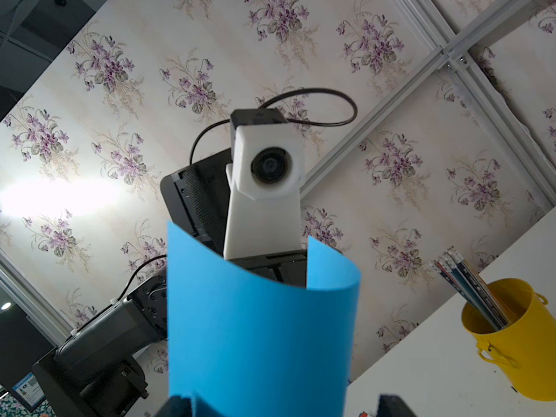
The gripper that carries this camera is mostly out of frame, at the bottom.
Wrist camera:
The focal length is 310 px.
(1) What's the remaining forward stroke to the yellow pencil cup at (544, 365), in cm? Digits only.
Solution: 21.4
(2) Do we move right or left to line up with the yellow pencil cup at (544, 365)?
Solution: right
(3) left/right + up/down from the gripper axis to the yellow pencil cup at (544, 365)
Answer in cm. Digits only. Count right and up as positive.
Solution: (32.1, -21.8)
